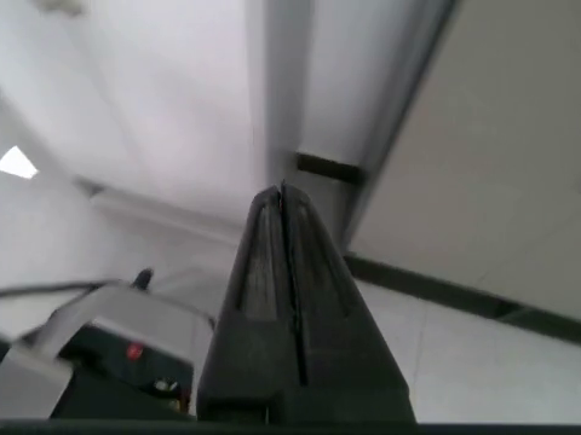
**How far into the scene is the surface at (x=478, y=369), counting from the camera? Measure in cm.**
The camera sees the surface at (x=478, y=369) at a depth of 104 cm.

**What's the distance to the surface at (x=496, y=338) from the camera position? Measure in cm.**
Measured from the camera, the surface at (x=496, y=338) is 106 cm away.

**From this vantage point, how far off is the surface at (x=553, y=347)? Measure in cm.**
Seen from the camera, the surface at (x=553, y=347) lies at a depth of 106 cm.

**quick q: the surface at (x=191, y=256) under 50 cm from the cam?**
no

